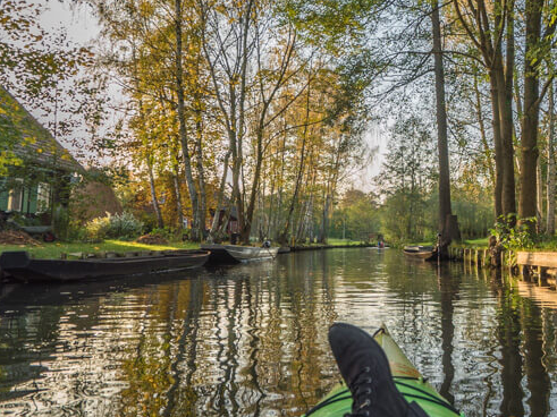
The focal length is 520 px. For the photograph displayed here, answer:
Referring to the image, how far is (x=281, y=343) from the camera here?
18.9 ft

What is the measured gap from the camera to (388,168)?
44.5 meters

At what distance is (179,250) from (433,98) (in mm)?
10057

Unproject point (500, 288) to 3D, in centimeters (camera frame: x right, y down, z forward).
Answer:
(457, 165, 1009)

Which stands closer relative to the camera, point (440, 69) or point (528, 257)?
point (528, 257)

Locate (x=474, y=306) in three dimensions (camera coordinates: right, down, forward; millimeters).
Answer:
(3113, 1549, 7858)

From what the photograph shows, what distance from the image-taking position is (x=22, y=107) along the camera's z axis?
49.1ft

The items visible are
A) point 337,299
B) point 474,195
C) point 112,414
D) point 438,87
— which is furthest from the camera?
point 474,195

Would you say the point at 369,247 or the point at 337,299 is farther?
the point at 369,247

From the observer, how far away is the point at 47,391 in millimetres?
4320

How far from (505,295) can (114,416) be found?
7.41 meters

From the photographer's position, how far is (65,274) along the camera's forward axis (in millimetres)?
11274

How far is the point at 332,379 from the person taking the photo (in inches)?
170

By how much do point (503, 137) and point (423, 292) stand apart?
242 inches

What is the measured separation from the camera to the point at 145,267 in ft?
44.7

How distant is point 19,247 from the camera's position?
558 inches

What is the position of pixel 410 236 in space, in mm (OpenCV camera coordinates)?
(12844, 2658, 48604)

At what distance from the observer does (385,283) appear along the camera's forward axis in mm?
12373

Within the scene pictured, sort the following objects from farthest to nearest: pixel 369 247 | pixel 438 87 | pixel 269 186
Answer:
pixel 369 247
pixel 269 186
pixel 438 87

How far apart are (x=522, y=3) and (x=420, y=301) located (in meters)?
7.86

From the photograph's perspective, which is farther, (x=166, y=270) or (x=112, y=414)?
(x=166, y=270)

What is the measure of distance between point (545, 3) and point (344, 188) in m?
37.3

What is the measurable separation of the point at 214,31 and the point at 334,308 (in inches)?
599
